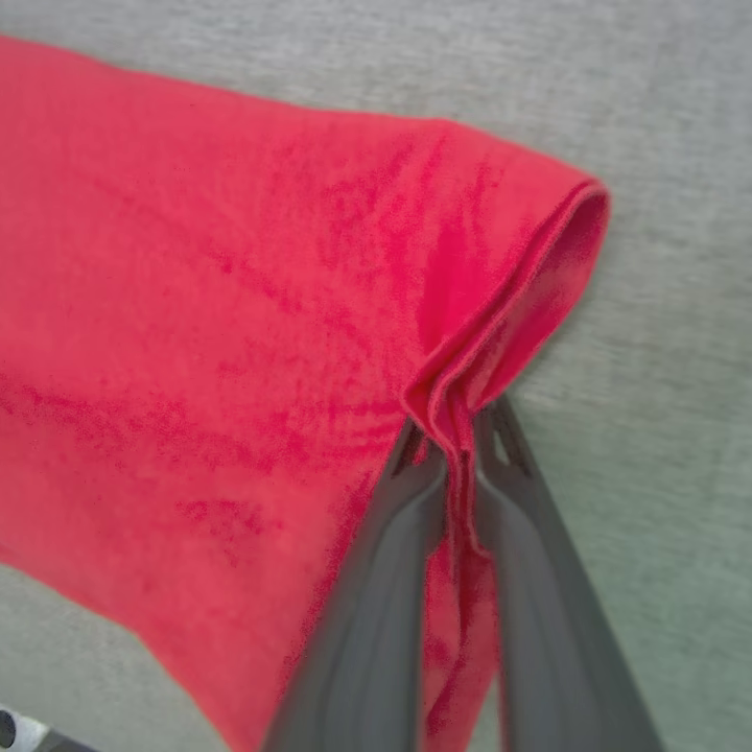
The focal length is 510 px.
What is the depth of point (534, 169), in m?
0.093
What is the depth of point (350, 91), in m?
0.107
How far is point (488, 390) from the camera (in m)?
0.097
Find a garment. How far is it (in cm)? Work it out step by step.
Location: (148, 280)
Opposite edges: (98, 611), (203, 86)
Apparent size = √((203 - 98)² + (611 - 86)²) = 535 px
Actual size ≈ 12.6 cm
Depth = focal length × actual size / apparent size = 510 × 12.6 / 535 = 12.0 cm
